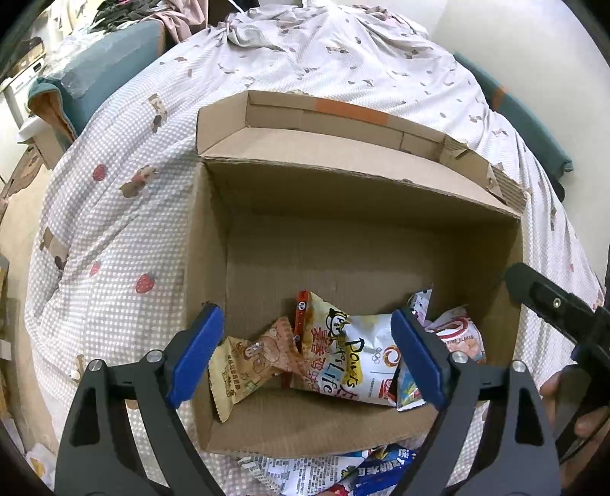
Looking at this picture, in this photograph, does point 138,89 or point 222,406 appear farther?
point 138,89

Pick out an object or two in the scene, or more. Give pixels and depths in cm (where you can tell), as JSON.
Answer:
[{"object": "white panda chip bag", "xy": [355, 351], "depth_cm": 16.3}, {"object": "checked bedsheet", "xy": [114, 229], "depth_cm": 21.8}, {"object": "teal cushion", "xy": [99, 72]}, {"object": "open cardboard box", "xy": [343, 182], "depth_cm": 14.1}]

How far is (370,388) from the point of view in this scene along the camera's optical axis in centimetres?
14.7

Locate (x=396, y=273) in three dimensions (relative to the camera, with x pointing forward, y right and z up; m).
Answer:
(0.232, 0.094, -0.030)

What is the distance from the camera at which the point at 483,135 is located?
45.5 centimetres

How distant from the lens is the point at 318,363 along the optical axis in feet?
0.594

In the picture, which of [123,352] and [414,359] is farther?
[123,352]

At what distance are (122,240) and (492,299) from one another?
0.424 metres

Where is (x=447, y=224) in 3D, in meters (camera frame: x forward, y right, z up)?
(0.216, 0.149, 0.021)

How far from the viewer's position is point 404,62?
28.29 inches

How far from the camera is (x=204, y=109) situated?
0.367 feet

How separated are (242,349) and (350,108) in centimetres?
29.0

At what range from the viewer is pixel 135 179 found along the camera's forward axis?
0.741 ft

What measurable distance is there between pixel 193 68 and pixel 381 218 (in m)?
0.495

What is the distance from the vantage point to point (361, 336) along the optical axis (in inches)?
6.61

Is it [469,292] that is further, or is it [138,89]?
[138,89]

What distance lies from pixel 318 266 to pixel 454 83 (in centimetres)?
90.9

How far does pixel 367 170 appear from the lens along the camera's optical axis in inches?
5.28
